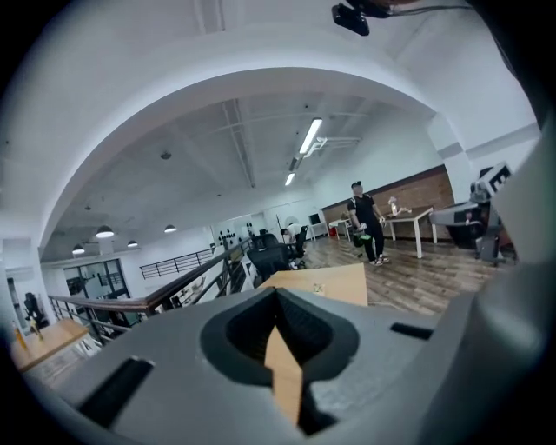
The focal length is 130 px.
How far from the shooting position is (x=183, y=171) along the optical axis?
10.608 feet

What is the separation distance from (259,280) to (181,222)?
4.006 m

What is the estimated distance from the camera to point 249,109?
1991mm

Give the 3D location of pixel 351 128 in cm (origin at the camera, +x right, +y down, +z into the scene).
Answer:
(202.7, -250.2, 274.2)

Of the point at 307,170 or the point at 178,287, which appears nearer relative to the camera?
the point at 178,287

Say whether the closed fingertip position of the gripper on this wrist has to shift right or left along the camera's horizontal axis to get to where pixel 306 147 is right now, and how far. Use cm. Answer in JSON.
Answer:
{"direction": "right", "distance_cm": 74.4}

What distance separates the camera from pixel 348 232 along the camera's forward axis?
4.067m

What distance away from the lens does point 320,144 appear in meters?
2.736

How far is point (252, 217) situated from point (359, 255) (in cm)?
386.2

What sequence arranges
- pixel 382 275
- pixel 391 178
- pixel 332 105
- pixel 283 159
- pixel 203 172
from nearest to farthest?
pixel 382 275 → pixel 332 105 → pixel 391 178 → pixel 203 172 → pixel 283 159

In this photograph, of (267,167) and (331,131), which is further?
(267,167)

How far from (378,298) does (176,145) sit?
452.6 centimetres

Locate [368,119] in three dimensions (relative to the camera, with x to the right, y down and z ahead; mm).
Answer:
(2259, -2481, 2260)

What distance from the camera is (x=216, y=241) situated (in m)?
4.774

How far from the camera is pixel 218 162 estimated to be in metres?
3.469

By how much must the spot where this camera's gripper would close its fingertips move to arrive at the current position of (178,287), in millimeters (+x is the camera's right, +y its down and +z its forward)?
(-700, 415, 642)

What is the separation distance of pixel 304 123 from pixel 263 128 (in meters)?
1.003

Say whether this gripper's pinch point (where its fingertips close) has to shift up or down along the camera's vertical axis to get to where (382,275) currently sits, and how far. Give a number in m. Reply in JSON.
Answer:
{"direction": "down", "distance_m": 0.799}

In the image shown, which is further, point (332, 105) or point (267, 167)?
point (267, 167)

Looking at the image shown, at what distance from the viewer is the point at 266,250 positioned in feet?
4.856

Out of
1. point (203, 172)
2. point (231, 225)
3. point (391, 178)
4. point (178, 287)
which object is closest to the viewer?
point (178, 287)

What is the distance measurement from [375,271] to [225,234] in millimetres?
4753

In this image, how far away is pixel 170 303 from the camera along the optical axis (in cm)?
62.6

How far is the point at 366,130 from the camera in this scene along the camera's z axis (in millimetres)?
2484

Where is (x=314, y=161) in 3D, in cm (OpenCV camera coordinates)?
(144.6, -226.9, 450.1)

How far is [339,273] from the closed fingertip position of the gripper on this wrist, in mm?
928

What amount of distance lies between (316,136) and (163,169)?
409.0cm
